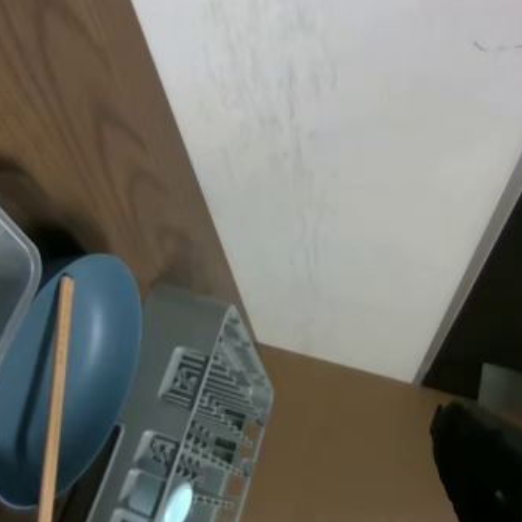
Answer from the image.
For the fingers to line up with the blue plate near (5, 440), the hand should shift 152 millimeters left.
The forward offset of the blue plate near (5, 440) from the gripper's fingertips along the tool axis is 225 millimeters.
